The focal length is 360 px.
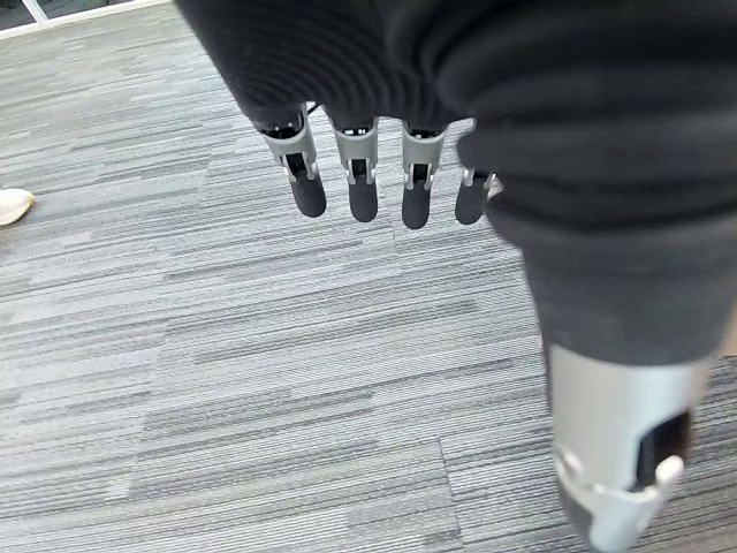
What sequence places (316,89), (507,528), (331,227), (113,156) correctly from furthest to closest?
(113,156)
(331,227)
(507,528)
(316,89)

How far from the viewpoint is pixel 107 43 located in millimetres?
1380

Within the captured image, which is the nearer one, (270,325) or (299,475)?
(299,475)

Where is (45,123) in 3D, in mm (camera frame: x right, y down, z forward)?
(-973, -516, 1068)

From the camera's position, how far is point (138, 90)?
1.129 metres

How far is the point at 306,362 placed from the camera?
1.812ft

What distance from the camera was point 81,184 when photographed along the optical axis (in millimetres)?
888

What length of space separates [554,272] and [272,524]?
491mm

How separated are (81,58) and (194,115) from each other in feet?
2.446

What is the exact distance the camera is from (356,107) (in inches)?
3.25

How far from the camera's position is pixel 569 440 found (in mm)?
70

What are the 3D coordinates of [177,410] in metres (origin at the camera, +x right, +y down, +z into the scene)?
(-0.288, 0.165, 0.533)

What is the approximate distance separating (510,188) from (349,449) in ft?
1.535

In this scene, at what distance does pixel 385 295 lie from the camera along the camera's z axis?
1.979ft

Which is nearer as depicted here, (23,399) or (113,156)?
(23,399)

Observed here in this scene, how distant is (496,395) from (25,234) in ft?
3.376

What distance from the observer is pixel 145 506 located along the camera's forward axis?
46.5 centimetres

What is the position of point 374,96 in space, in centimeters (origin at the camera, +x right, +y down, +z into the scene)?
(0.0, -4.4, 7.9)

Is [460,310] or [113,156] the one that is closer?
[460,310]

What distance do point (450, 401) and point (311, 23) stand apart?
0.478 m

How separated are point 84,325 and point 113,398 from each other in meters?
0.176

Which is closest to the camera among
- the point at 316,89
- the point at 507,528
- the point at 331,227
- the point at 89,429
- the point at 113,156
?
the point at 316,89

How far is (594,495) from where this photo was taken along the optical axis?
6.9cm
